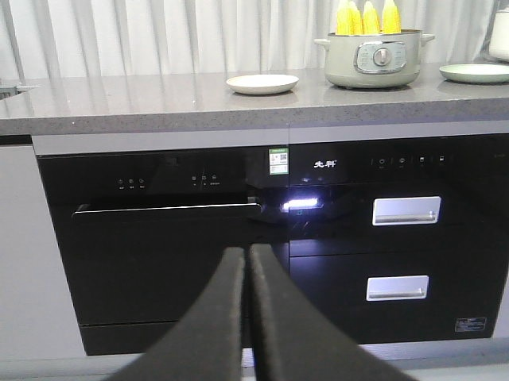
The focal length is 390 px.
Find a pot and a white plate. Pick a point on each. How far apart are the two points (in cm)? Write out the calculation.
Pot: pixel (370, 61), depth ~ 94.3 cm
White plate: pixel (250, 87), depth ~ 98.8 cm
Gap across the image ~ 29.0 cm
Depth gap = 98.8 - 94.3 = 4.5 cm
Distance = sqrt(gap across the image**2 + depth gap**2) = sqrt(29.0**2 + 4.5**2) = 29.3 cm
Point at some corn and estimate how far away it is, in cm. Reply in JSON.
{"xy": [391, 13], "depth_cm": 104.9}
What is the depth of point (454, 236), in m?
1.018
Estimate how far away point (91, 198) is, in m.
0.948
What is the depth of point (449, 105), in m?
0.870
